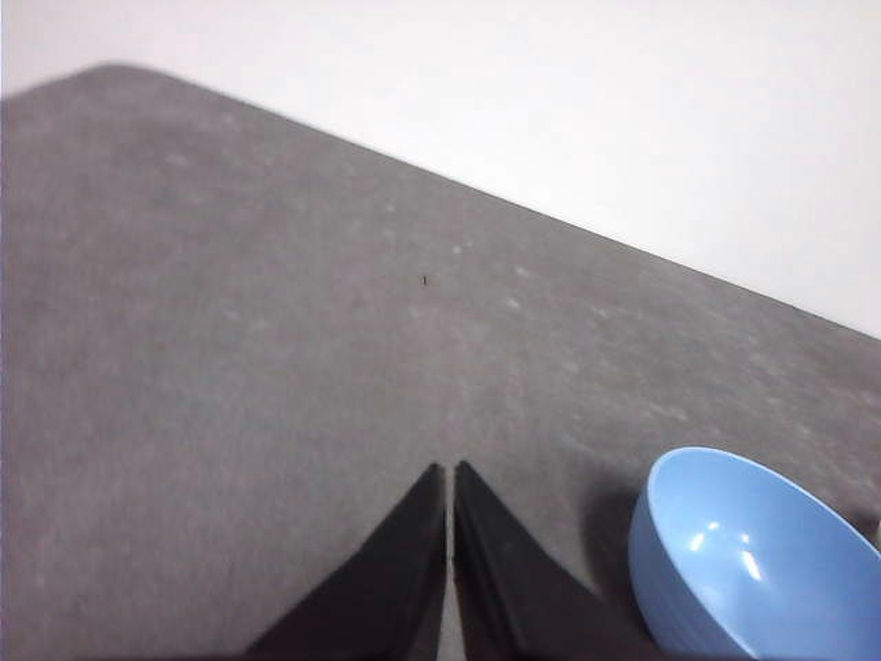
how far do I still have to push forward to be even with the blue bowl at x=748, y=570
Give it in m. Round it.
Around 0.15 m.
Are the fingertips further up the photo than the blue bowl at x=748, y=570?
Yes.
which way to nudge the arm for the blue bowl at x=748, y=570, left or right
Right.
